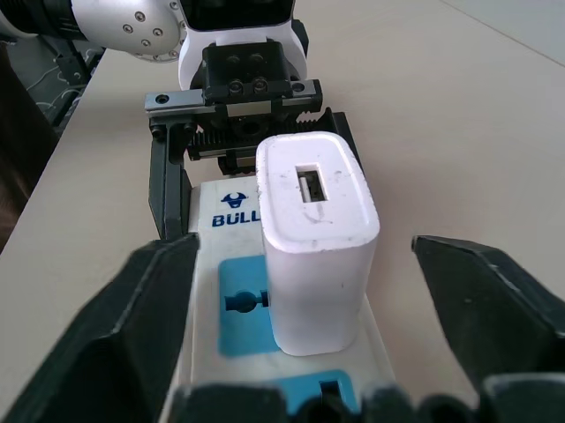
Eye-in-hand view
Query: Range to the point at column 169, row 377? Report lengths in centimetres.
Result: Roughly 8 cm
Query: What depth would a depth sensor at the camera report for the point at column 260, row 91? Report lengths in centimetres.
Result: Roughly 15 cm
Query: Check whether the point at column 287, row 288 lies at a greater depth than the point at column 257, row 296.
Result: No
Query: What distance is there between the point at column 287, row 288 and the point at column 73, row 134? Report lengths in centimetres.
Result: Roughly 27 cm
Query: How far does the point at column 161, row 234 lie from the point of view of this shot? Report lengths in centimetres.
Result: Roughly 13 cm
